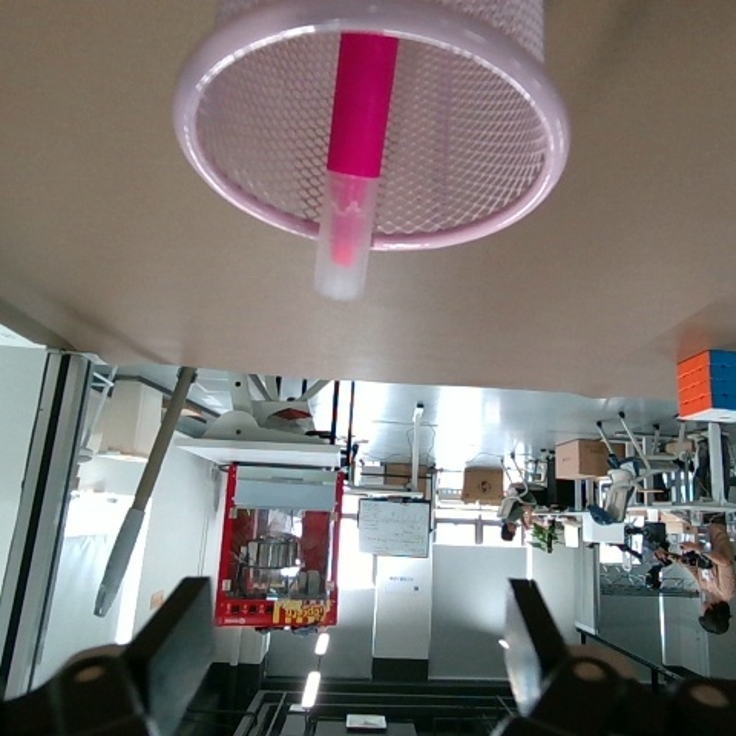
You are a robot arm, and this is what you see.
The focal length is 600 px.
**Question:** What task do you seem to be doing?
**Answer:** Handling a marker and a mesh holder

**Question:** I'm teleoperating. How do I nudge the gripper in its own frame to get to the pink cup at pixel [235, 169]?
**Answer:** Along the gripper's own axes, the pink cup at pixel [235, 169] is offset from the fingertips by 3.1 cm to the left, 11.5 cm up and 0.6 cm back.

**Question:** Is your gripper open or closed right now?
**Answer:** The gripper is open, with its two fingers spread apart.

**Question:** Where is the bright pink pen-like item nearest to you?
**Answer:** It is standing in the pale pink mesh holder.

